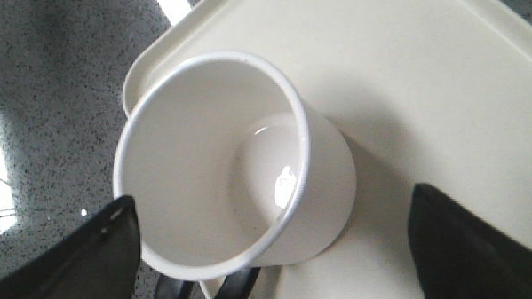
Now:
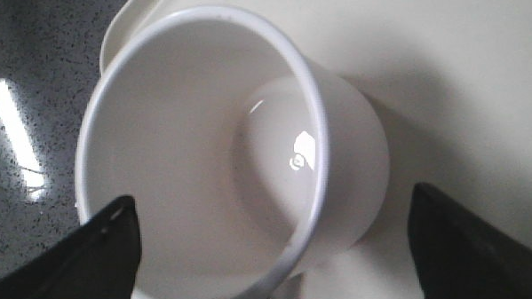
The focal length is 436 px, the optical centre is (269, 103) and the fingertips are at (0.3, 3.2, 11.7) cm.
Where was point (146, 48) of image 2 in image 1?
[179, 78]
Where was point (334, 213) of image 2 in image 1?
[308, 217]
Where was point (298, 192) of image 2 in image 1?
[279, 206]
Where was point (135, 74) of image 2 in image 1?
[167, 97]
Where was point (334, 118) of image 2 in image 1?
[316, 144]
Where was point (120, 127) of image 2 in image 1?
[149, 137]
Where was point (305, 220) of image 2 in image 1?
[282, 215]
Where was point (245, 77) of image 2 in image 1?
[248, 109]
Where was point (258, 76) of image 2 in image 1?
[257, 111]
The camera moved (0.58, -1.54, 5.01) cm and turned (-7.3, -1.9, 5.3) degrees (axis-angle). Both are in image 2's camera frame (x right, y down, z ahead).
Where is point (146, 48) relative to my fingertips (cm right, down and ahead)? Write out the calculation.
Same point in image 1: (179, 78)
Lens distortion: small
With the camera's turn undone = (179, 78) rotated by (7.3, 1.9, -5.3) degrees = (188, 30)
Parallax in x = 188 - 146 = 42 px
Pixels from centre = 188 - 269 = -81 px
Depth = (focal length * move right - pixels from centre * move ahead) / parallax = (436 * 0.58 - (-81) * 5.01) / 42 = (252.88 - (-405.81)) / 42 = 658.69 / 42 = 15.7 cm
Right of the camera = (x - centre x) * depth / focal length = (146 - 269) * 15.7 / 436 = -4.4 cm
Down from the camera = (y - centre y) * depth / focal length = (48 - 103) * 15.7 / 436 = -2.0 cm
From the fingertips = (right, down, depth) - fingertips = (-4.4, -2.0, 15.7) - (0.3, 3.2, 11.7) = (-4.7, -5.2, 4.0) cm
If I closed now, would that point be between the fingertips? no
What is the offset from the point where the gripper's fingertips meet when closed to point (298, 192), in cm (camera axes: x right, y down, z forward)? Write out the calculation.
Same point in image 1: (279, 206)
Lens distortion: small
With the camera's turn undone = (279, 206) rotated by (7.3, 1.9, -5.3) degrees = (300, 147)
Parallax in y = 147 - 192 = -45 px
Pixels from centre = 147 - 103 = 44 px
Depth = (focal length * move down - pixels from centre * move ahead) / parallax = (436 * (-1.54) - 44 * 5.01) / (-45) = (-671.44 - 220.44) / (-45) = -891.88 / (-45) = 19.8 cm
Right of the camera = (x - centre x) * depth / focal length = (298 - 269) * 19.8 / 436 = 1.3 cm
Down from the camera = (y - centre y) * depth / focal length = (192 - 103) * 19.8 / 436 = 4.0 cm
From the fingertips = (right, down, depth) - fingertips = (1.3, 4.0, 19.8) - (0.3, 3.2, 11.7) = (1.0, 0.8, 8.1) cm
If I closed now, would that point be between the fingertips? no
